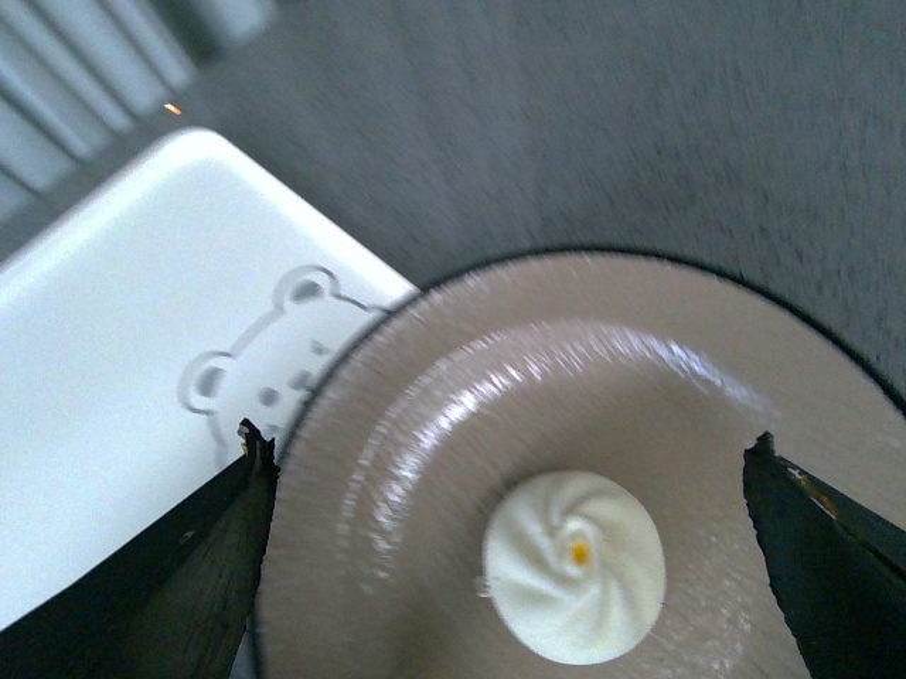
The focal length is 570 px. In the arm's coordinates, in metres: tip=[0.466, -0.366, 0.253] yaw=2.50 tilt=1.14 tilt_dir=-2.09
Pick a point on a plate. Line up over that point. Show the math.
Plate: pixel (630, 368)
Where the gripper would land: (550, 580)
Gap right in the image ≈ 0.036 m
Gap up in the image ≈ 0.069 m
Image right, in the arm's axes = (cos(yaw), sin(yaw)) = (cos(2.50), sin(2.50)) = (-0.801, 0.598)
Image up, in the arm's axes = (-sin(yaw), cos(yaw)) = (-0.598, -0.801)
Move = gap right · image right + gap up · image up = 0.036 · (-0.801, 0.598) + 0.069 · (-0.598, -0.801) = (-0.070, -0.034) m
New position = tip + move = (0.466, -0.366) + (-0.070, -0.034) = (0.396, -0.400) m
Length of the move = √((-0.070)² + (-0.034)²) = 0.078 m
Lined up before moving (within 0.02 m)? 0.078 ≥ 0.02, so no
